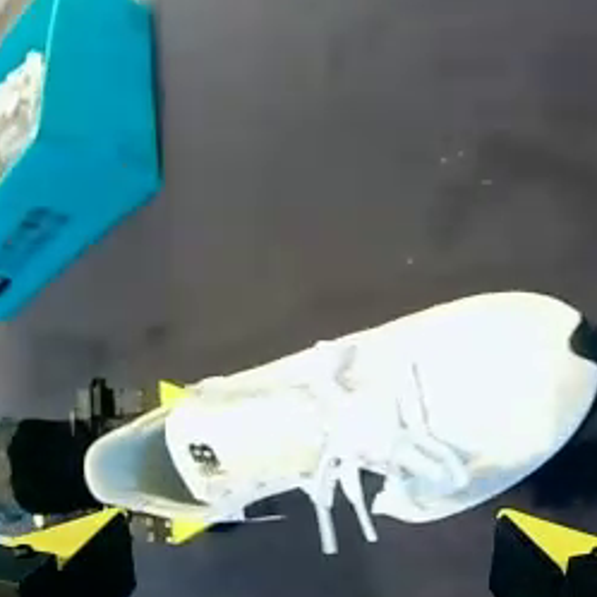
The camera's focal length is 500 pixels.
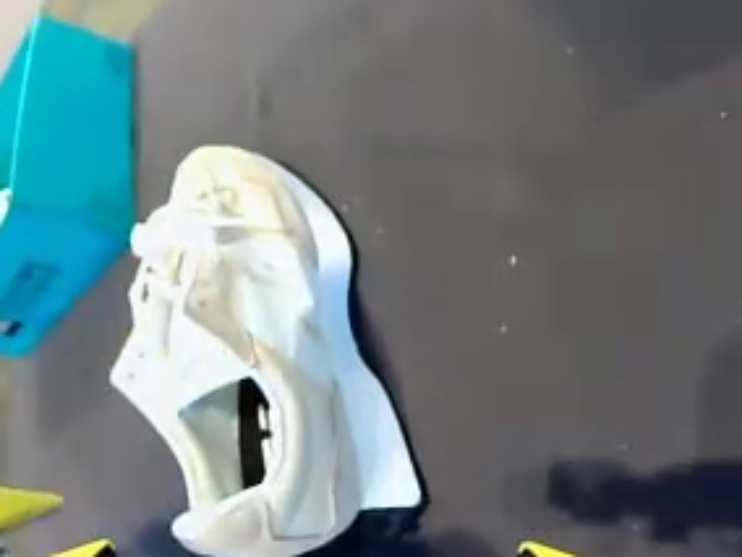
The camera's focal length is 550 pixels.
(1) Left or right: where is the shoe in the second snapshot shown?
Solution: Left.
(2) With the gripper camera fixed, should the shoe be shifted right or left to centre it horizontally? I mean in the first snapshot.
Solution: Left.
